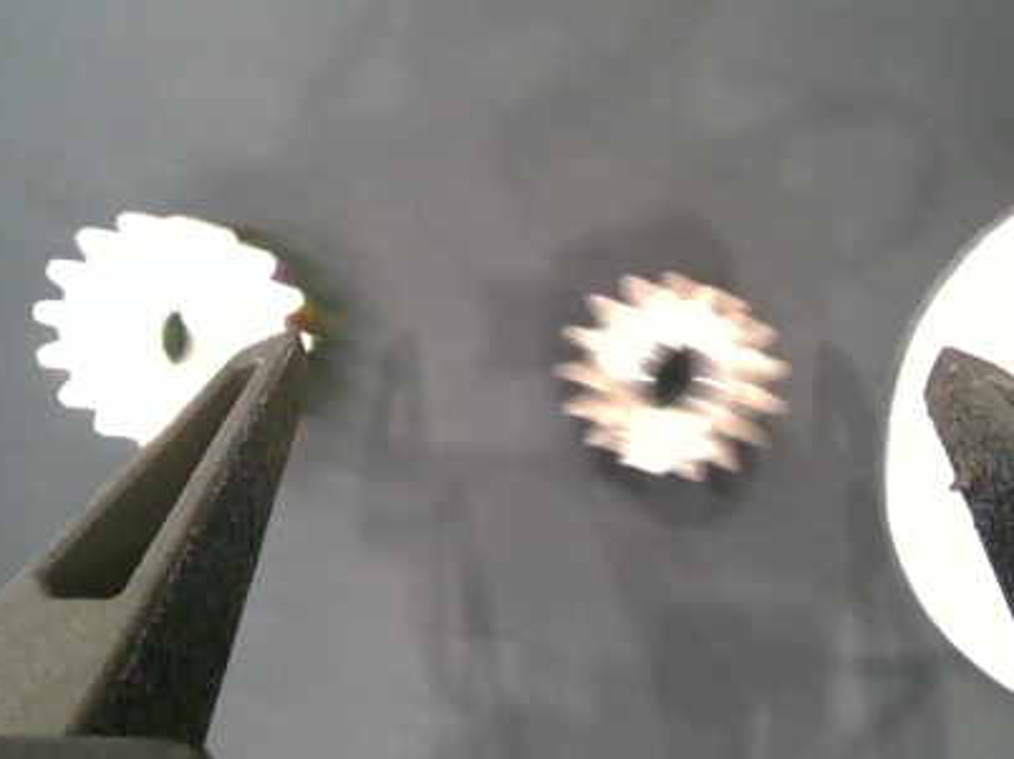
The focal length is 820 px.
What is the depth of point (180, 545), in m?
0.082
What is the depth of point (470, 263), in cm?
19.7
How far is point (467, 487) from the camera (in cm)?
20.5
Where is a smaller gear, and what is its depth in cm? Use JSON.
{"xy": [674, 371], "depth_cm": 18.2}
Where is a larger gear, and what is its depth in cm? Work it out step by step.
Location: (157, 318)
Endpoints: (67, 373), (237, 234)
Size in pixels = sqrt((237 - 67)^2 + (373 - 234)^2) = 220 px
True size ≈ 4.8 cm
Distance = focal length * true size / size in pixels = 820 * 4.8 / 220 = 17.9 cm
